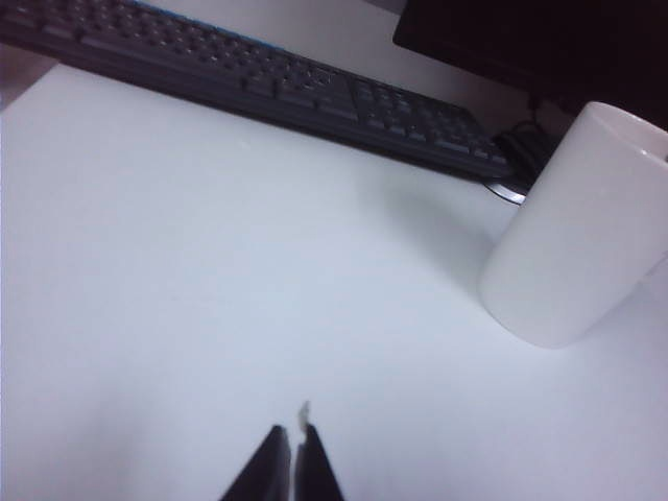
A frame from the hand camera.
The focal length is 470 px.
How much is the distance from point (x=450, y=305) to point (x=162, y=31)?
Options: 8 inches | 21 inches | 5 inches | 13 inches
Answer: 13 inches
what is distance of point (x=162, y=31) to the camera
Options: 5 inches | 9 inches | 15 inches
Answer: 15 inches
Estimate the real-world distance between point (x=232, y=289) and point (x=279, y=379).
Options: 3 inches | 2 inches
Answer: 2 inches
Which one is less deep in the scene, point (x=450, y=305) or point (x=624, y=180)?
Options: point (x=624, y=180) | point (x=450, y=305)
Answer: point (x=624, y=180)
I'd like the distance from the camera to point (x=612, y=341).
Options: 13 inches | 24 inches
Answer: 13 inches
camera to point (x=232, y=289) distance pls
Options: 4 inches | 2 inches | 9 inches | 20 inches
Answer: 9 inches
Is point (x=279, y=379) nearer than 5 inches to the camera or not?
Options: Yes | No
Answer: No
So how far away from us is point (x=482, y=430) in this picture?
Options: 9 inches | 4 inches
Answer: 9 inches
